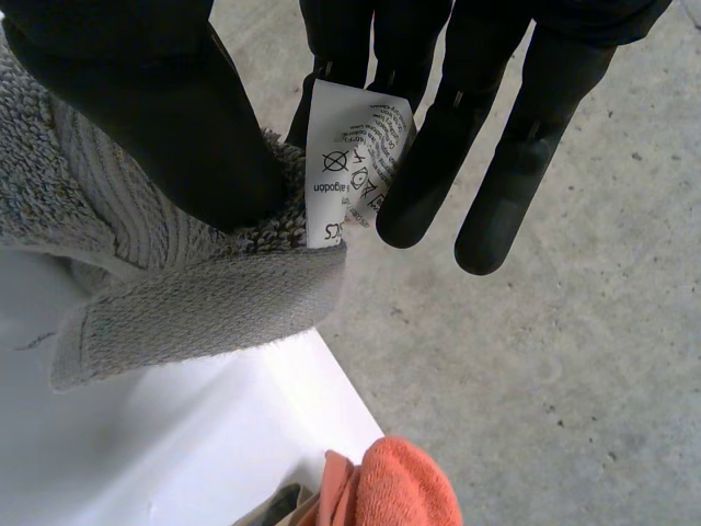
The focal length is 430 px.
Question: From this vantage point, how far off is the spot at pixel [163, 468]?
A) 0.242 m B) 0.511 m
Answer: A)

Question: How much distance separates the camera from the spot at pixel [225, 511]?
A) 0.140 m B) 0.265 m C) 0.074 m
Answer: B)

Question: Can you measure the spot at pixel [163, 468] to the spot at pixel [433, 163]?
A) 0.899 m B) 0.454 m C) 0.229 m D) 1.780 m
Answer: C)

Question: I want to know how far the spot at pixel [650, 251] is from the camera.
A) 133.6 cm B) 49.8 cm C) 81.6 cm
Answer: B)

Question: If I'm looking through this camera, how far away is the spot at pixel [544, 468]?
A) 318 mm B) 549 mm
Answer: B)

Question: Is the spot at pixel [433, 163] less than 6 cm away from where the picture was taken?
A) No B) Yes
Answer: A)

